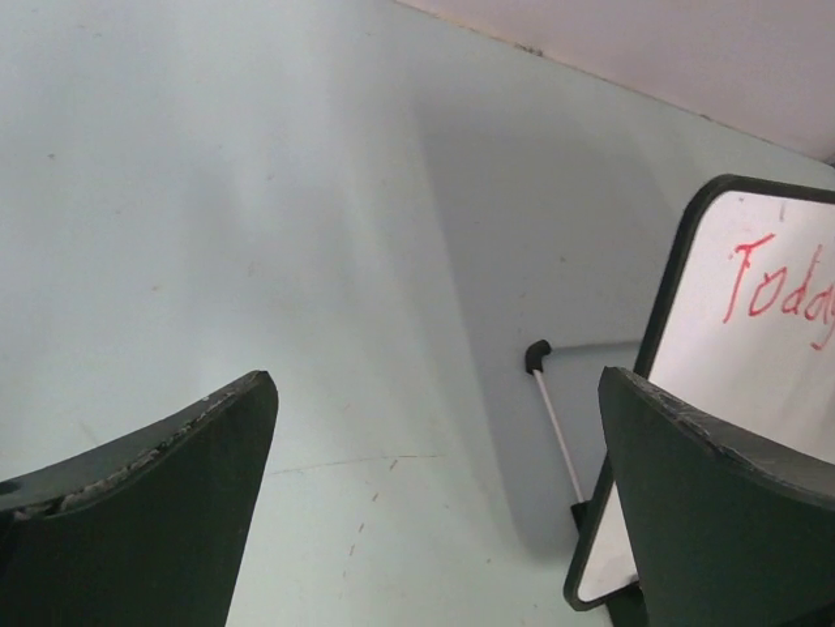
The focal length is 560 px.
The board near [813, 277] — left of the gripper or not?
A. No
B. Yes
A. No

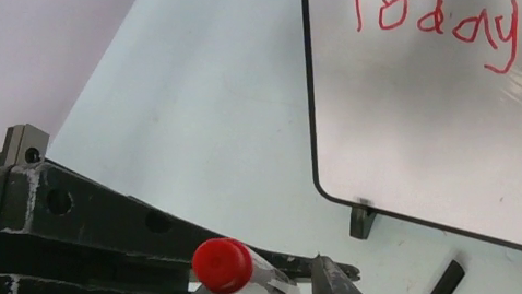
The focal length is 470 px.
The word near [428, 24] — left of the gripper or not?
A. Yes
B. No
B. No

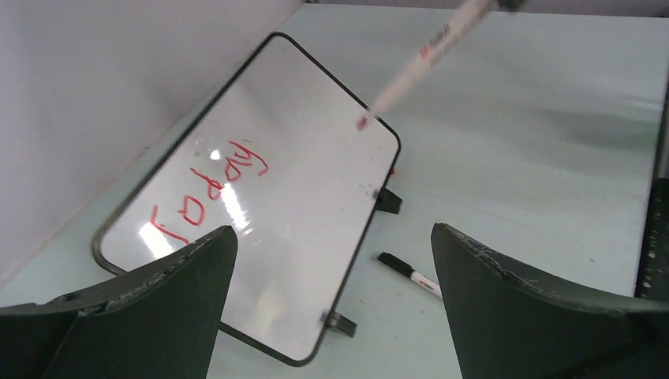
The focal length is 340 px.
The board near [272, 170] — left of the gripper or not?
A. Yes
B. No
A. Yes

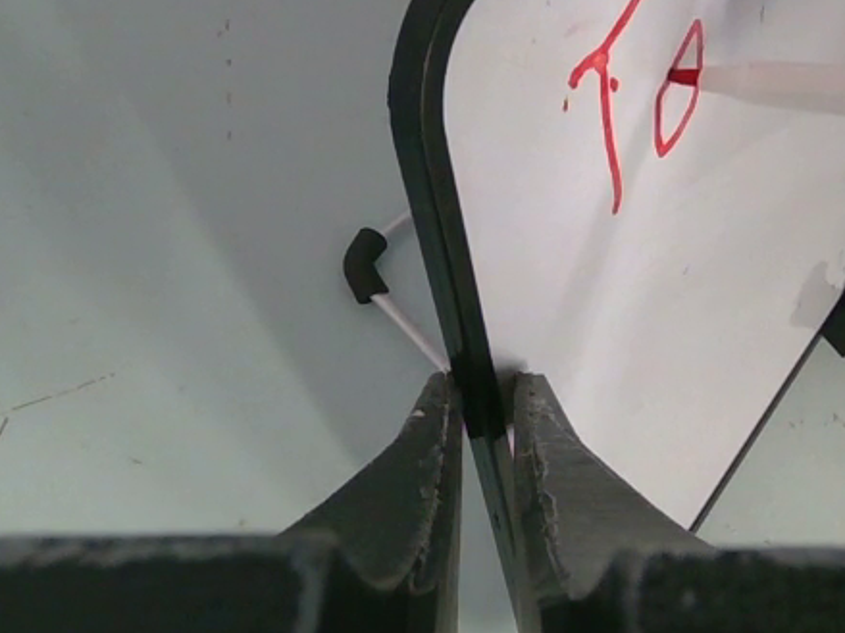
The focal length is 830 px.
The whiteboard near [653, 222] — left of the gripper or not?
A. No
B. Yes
A. No

